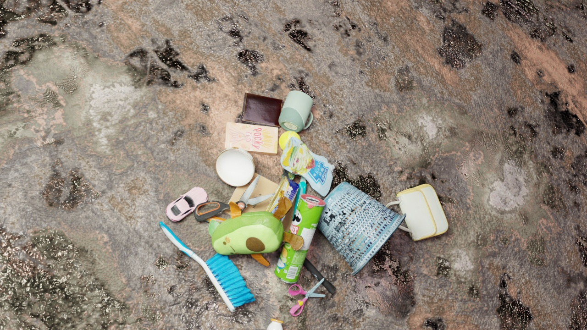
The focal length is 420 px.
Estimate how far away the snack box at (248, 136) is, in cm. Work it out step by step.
Edge pixels: (225, 135), (277, 141)
Physical size parallel to the image plane ≈ 15.7 cm
Apparent size = sqrt((277 - 225)^2 + (141 - 135)^2) = 52 px
Distance from the camera = focal length * physical size / apparent size = 420 * 15.7 / 52 = 126.8 cm
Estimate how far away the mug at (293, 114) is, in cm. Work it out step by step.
Edge pixels: (296, 90), (296, 132)
Physical size parallel to the image plane ≈ 13.0 cm
Apparent size = 132 - 90 = 42 px
Distance from the camera = focal length * physical size / apparent size = 420 * 13.0 / 42 = 130.0 cm
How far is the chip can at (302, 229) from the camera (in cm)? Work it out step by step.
Edge pixels: (315, 196), (285, 282)
Physical size parallel to the image plane ≈ 24.6 cm
Apparent size = sqrt((315 - 285)^2 + (282 - 196)^2) = 91 px
Distance from the camera = focal length * physical size / apparent size = 420 * 24.6 / 91 = 113.5 cm
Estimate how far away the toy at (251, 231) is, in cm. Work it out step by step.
Edge pixels: (211, 238), (302, 238)
Physical size parallel to the image plane ≈ 23.6 cm
Apparent size = 302 - 211 = 91 px
Distance from the camera = focal length * physical size / apparent size = 420 * 23.6 / 91 = 108.9 cm
